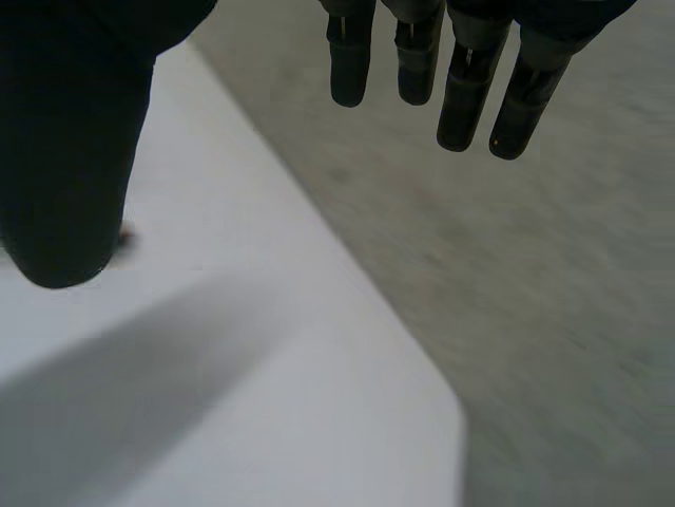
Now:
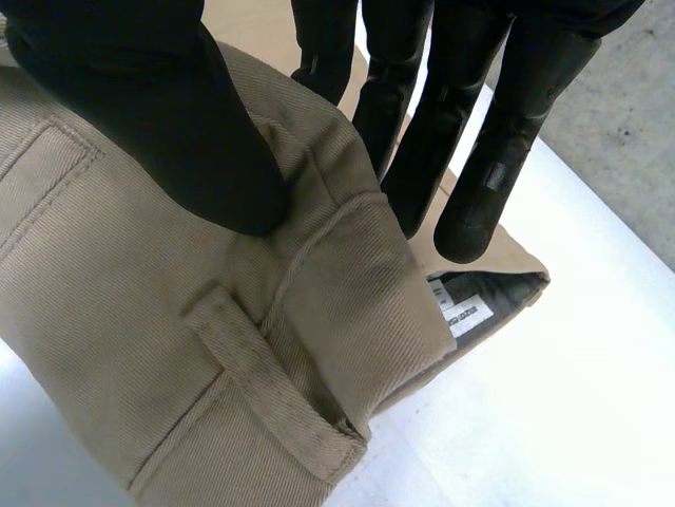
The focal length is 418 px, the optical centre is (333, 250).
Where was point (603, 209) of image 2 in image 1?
[326, 231]
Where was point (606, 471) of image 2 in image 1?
[266, 440]
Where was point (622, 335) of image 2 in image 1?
[314, 333]
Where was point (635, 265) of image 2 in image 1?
[342, 278]
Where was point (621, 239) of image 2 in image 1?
[336, 256]
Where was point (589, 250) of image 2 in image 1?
[302, 264]
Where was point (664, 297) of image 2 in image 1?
[360, 303]
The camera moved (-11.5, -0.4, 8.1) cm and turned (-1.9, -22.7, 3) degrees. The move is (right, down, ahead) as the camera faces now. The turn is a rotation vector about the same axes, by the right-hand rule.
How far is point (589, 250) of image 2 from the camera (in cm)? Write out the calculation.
In image 1: (302, 264)
Lens distortion: small
Without the rotation = (302, 264) rotated by (1.9, 22.7, -3) degrees = (473, 247)
Shift in x = 473 - 589 = -116 px
Pixels from centre = 473 - 333 = 140 px
Depth = (focal length * move right - pixels from centre * move ahead) / shift = (418 * (-11.5) - 140 * 8.1) / (-116) = (-4807 - 1134) / (-116) = -5941 / (-116) = 51.2 cm
